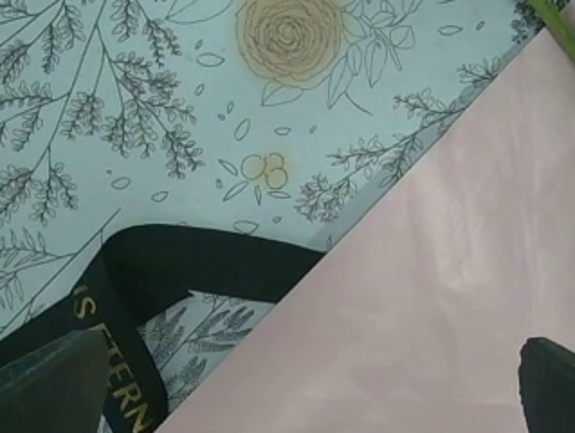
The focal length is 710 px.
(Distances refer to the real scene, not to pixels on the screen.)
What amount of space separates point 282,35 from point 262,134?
3.7cm

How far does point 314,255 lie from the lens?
0.268 metres

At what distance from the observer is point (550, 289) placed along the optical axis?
26.6 centimetres

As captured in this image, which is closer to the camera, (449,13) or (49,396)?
(49,396)

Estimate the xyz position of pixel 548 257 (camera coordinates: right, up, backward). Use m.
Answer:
(0.100, -0.015, -0.265)

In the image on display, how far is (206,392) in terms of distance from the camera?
0.256 metres

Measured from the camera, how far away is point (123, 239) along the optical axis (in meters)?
0.263

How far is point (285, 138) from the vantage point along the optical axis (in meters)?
0.267

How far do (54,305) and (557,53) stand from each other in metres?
0.210

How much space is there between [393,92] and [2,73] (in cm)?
14.4

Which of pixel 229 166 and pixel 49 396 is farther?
pixel 229 166

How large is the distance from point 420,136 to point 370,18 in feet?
0.153

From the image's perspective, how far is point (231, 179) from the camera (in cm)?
26.9

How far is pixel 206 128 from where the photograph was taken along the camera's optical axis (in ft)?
0.878

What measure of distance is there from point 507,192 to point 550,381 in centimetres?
14.3

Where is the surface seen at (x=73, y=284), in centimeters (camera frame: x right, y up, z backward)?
(-8.2, -2.6, -27.2)

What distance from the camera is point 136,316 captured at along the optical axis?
269mm

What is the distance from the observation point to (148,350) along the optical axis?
0.262 metres

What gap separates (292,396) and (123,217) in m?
0.093

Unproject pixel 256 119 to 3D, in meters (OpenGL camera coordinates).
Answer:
(-0.011, 0.035, -0.267)

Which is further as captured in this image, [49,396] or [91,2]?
[91,2]
